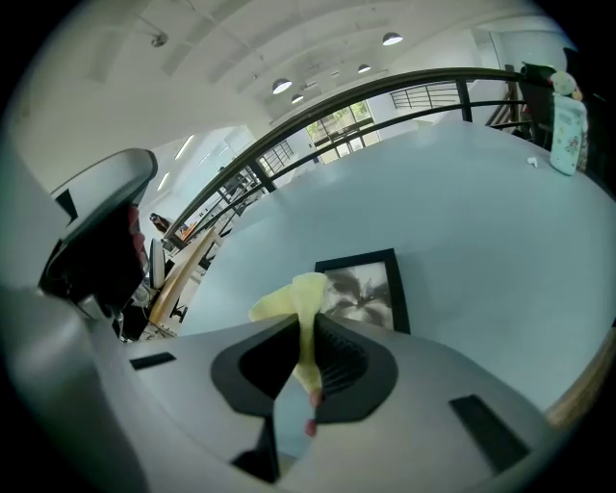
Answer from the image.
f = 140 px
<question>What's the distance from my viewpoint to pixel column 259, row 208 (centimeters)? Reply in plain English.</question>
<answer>Pixel column 259, row 208 sits 65.0 centimeters from the camera.</answer>
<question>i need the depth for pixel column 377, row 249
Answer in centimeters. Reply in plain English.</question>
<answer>In this image, the depth of pixel column 377, row 249 is roughly 19.7 centimeters.</answer>
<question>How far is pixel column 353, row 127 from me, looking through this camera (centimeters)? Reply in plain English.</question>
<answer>The distance between the lens and pixel column 353, row 127 is 576.5 centimeters.</answer>
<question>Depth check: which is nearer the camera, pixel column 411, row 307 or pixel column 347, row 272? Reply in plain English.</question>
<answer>Comparing pixel column 411, row 307 with pixel column 347, row 272, the nearer to the camera is pixel column 411, row 307.</answer>
